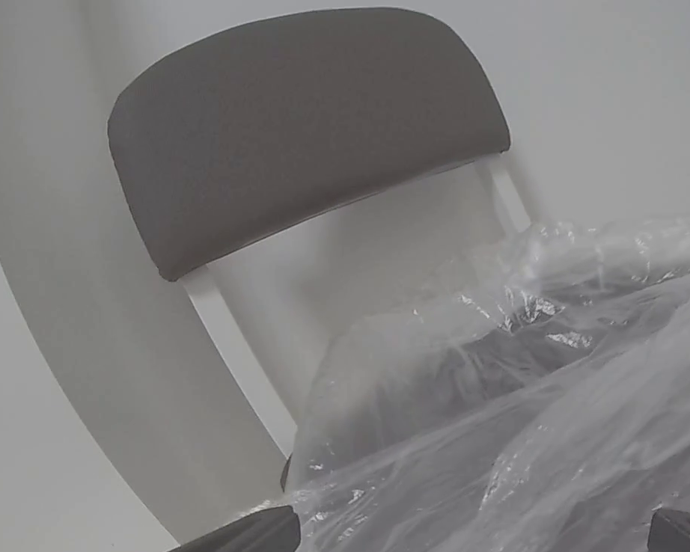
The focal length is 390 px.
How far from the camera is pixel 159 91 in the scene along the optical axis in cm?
32.5

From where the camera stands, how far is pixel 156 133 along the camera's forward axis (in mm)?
318

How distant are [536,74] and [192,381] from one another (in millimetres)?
606

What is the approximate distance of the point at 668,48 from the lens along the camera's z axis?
0.485 meters

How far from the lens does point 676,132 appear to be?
1.640ft

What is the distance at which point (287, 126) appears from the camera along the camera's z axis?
344 millimetres

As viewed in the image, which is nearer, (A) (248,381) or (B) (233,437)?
(A) (248,381)

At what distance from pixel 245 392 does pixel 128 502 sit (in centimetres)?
12.8

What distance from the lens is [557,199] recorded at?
0.516m

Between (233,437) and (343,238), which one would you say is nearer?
(233,437)

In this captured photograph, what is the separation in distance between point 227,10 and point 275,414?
1.683ft

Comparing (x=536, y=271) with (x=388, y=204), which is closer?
(x=536, y=271)

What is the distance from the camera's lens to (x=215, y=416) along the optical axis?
1.386 feet

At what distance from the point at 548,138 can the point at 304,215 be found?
0.390m

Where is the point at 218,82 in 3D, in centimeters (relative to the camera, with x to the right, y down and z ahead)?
(-11.8, -16.9, 33.7)

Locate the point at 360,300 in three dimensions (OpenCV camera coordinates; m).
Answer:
(0.020, 0.032, 0.528)

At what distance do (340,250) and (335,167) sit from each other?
0.183 meters

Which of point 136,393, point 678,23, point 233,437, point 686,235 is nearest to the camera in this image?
point 686,235

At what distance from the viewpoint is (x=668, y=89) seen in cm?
49.3

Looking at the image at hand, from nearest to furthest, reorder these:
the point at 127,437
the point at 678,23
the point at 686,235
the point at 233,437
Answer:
the point at 686,235, the point at 127,437, the point at 233,437, the point at 678,23

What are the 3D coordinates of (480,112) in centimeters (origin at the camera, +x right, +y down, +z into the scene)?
(13.8, -18.4, 39.6)

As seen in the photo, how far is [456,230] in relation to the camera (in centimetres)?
51.8

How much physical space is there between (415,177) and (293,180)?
4.78 inches
